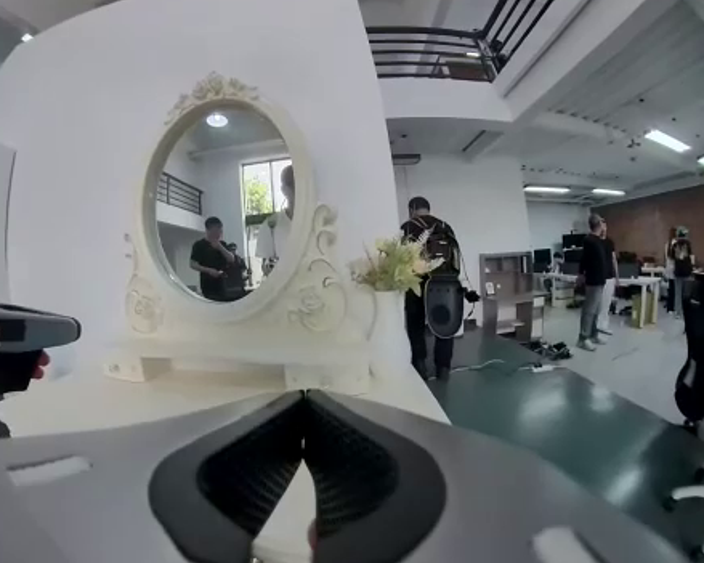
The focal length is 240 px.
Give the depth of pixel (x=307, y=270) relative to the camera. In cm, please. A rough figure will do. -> ~59 cm.
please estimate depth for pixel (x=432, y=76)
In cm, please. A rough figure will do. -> ~233 cm.
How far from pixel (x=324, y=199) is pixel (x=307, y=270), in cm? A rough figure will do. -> ~18 cm.
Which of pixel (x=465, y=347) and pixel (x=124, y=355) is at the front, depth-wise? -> Pixel (x=124, y=355).
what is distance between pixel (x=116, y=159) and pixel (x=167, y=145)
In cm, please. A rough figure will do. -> ~21 cm.
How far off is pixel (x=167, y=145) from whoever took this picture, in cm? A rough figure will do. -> ~58 cm.
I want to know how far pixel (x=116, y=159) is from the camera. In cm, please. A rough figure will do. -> ~53 cm.
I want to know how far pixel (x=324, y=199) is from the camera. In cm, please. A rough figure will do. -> ~59 cm.
